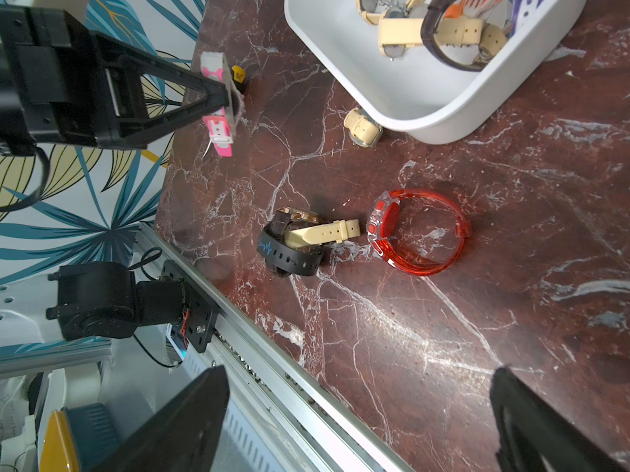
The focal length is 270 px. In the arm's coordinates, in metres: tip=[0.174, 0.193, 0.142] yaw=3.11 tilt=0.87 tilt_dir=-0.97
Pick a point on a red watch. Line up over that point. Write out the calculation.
Red watch: at (417, 230)
Going straight down, the gripper lands at: (458, 331)
Gap right in the picture ≈ -0.028 m
Gap up in the picture ≈ 0.074 m
Picture right, in the arm's axes = (cos(yaw), sin(yaw)) = (cos(3.11), sin(3.11)) = (-1.000, 0.032)
Picture up, in the arm's axes = (-sin(yaw), cos(yaw)) = (-0.032, -1.000)
Move = gap right · picture right + gap up · picture up = -0.028 · (-1.000, 0.032) + 0.074 · (-0.032, -1.000) = (0.026, -0.075) m
New position = tip + move = (0.174, 0.193) + (0.026, -0.075) = (0.200, 0.118) m
Distance to move = √(0.026² + (-0.075)²) = 0.079 m
Lined up to begin with (within 0.02 m)? 0.079 ≥ 0.02, so no
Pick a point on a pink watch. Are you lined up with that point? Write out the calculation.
Pink watch: at (219, 127)
Going straight down, the gripper lands at: (458, 331)
Gap right in the picture ≈ -0.151 m
Gap up in the picture ≈ 0.149 m
Picture right, in the arm's axes = (cos(yaw), sin(yaw)) = (cos(3.11), sin(3.11)) = (-1.000, 0.032)
Picture up, in the arm's axes = (-sin(yaw), cos(yaw)) = (-0.032, -1.000)
Move = gap right · picture right + gap up · picture up = -0.151 · (-1.000, 0.032) + 0.149 · (-0.032, -1.000) = (0.146, -0.154) m
New position = tip + move = (0.174, 0.193) + (0.146, -0.154) = (0.320, 0.039) m
Distance to move = √(0.146² + (-0.154)²) = 0.212 m
Lined up (within 0.02 m)? 0.212 ≥ 0.02, so no
